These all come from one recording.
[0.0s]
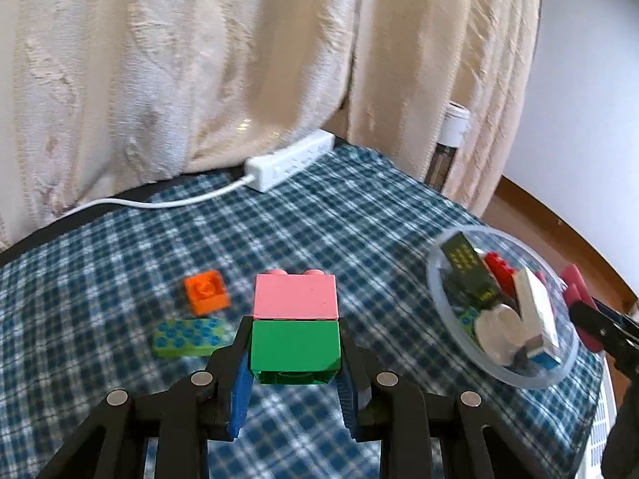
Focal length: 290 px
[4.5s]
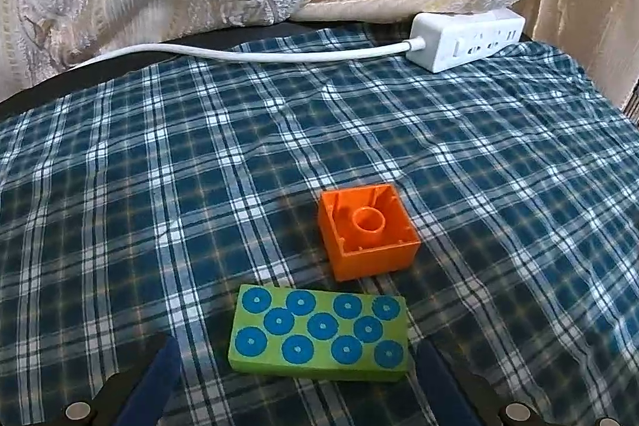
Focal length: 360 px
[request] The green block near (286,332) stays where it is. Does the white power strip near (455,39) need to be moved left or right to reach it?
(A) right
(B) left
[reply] (B) left
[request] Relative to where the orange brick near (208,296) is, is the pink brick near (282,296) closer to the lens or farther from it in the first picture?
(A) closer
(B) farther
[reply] (A) closer
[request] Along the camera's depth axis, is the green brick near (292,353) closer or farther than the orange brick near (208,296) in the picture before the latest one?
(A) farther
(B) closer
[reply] (B) closer
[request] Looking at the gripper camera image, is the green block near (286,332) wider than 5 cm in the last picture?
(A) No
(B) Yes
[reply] (A) No
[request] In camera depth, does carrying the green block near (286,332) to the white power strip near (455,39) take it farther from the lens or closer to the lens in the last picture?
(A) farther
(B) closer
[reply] (A) farther
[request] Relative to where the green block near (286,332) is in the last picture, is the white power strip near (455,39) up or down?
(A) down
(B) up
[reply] (B) up
